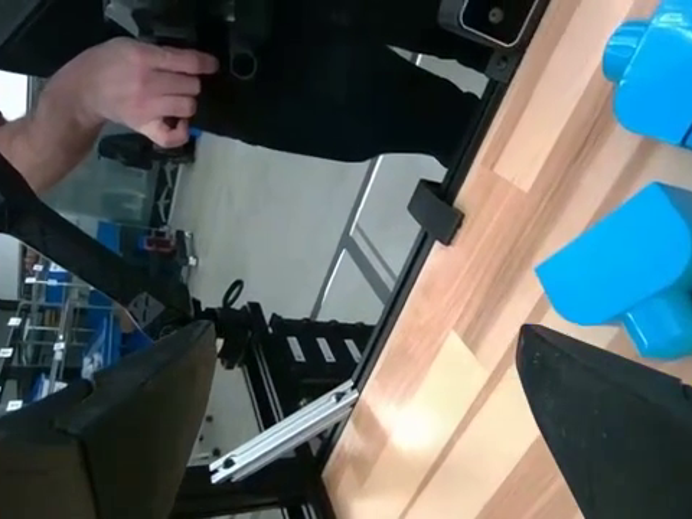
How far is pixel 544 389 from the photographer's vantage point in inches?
3.83

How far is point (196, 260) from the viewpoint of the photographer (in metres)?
5.14

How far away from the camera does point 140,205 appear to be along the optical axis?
5822 mm

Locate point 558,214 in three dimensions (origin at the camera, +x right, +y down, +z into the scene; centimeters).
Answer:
(11.4, -2.4, 25.7)

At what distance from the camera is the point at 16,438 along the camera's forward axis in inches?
2.12

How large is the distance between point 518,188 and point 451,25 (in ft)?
0.34

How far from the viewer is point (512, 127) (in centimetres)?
29.2

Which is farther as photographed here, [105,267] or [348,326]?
[348,326]

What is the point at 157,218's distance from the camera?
6.00m

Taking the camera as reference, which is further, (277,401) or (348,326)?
(348,326)

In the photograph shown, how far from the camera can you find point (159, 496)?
3.10 inches

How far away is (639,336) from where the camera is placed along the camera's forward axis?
18.9 cm

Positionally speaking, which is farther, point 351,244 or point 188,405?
point 351,244

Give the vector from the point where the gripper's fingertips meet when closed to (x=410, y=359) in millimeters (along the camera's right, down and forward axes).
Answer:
(43, 57, 247)

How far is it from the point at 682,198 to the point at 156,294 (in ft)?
1.73

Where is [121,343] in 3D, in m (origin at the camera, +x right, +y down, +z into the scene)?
(-2.567, 0.966, 5.222)

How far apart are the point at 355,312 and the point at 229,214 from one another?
2360 mm

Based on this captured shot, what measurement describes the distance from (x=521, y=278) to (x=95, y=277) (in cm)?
46.9

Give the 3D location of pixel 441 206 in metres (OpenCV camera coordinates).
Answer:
(0.067, -0.037, 0.332)

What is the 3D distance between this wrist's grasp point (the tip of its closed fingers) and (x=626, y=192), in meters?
0.18

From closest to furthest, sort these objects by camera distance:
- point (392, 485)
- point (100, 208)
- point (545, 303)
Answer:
1. point (545, 303)
2. point (392, 485)
3. point (100, 208)

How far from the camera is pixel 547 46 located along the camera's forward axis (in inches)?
10.86

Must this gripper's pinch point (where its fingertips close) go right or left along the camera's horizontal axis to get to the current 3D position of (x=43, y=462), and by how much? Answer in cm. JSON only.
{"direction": "left", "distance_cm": 3.9}

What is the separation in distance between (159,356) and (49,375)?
564.7 centimetres

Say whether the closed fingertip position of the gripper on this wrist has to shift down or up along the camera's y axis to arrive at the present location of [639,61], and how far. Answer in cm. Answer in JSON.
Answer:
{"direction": "up", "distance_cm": 10.0}

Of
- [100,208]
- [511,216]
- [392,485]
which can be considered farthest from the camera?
[100,208]

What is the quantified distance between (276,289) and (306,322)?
7.752ft
